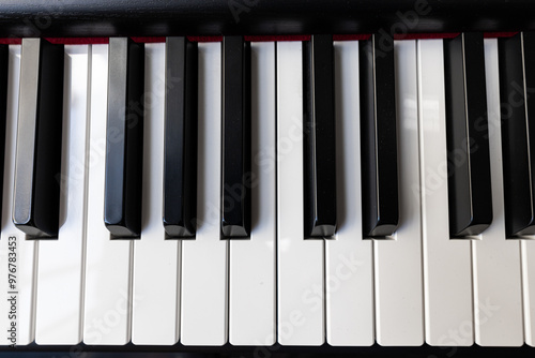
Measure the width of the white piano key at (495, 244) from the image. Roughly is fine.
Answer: Maybe 2 cm.
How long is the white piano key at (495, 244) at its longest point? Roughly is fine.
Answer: Best guess, 15 cm.
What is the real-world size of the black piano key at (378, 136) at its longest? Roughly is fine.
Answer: Roughly 9 cm at its longest.
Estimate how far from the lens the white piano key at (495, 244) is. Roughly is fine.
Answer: That's 37 cm.
